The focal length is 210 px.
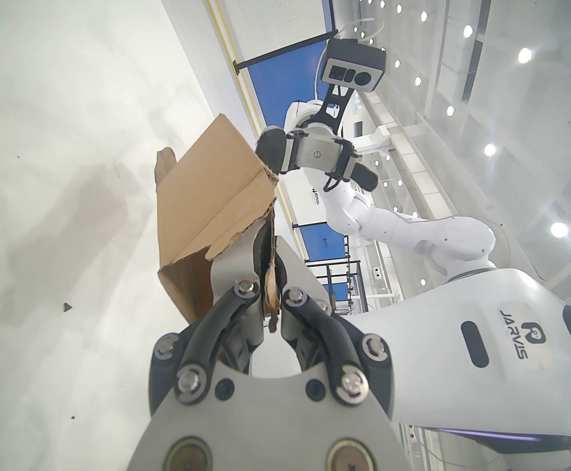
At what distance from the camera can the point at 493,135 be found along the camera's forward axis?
3.332m

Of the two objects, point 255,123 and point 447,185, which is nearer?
point 255,123

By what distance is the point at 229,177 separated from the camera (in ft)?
0.378

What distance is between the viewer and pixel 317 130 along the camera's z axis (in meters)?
0.290

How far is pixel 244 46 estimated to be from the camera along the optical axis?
7.461 ft

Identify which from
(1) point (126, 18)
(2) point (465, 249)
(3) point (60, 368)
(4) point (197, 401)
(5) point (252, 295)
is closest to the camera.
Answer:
(4) point (197, 401)

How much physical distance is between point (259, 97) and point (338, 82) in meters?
2.969

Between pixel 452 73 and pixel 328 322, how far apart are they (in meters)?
5.959

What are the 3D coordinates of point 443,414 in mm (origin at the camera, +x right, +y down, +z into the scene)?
(271, 278, 311)

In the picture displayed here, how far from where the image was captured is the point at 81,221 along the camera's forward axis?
0.208 meters

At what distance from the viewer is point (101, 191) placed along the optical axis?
0.760ft

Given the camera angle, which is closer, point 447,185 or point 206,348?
point 206,348

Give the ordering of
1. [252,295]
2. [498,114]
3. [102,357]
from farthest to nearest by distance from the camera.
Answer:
[498,114], [102,357], [252,295]

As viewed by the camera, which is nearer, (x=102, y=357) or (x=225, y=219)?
(x=225, y=219)

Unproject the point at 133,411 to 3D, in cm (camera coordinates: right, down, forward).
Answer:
(-15.9, 19.6, 22.8)

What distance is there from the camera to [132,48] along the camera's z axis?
287 mm

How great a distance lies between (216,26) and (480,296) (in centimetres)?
299.7

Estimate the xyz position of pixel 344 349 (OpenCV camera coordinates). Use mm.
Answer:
(23, 35, 67)

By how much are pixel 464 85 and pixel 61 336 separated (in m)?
5.868

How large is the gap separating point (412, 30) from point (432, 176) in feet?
10.620

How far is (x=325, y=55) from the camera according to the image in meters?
0.220

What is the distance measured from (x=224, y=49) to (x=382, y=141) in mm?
4819

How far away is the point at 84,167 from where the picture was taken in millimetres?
216
